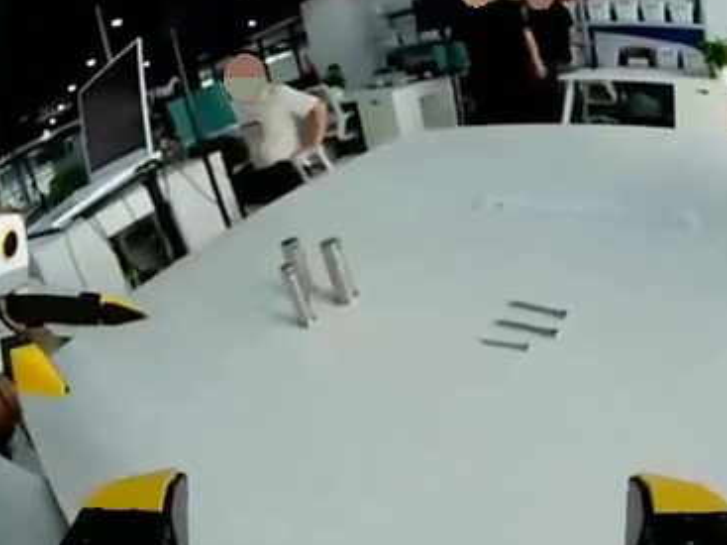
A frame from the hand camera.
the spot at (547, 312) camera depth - 32.2 centimetres.
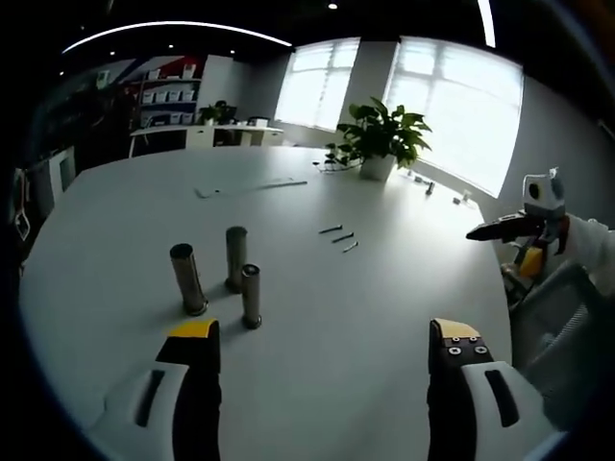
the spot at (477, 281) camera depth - 30.3 centimetres.
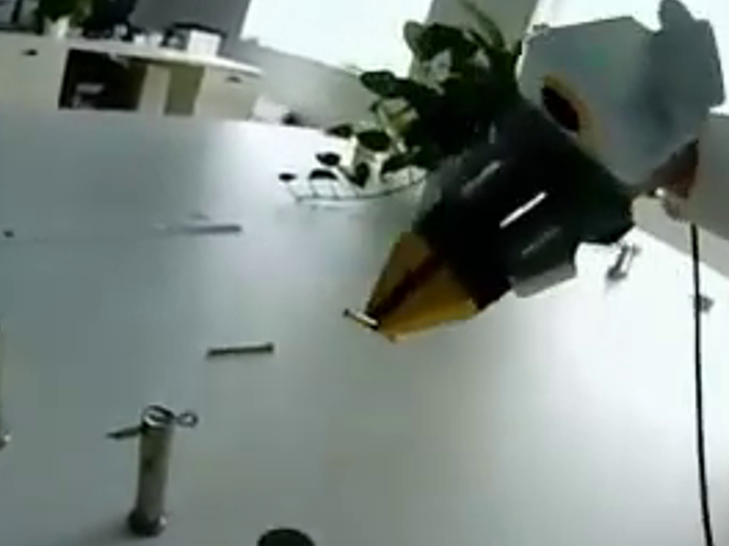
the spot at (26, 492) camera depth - 22.2 centimetres.
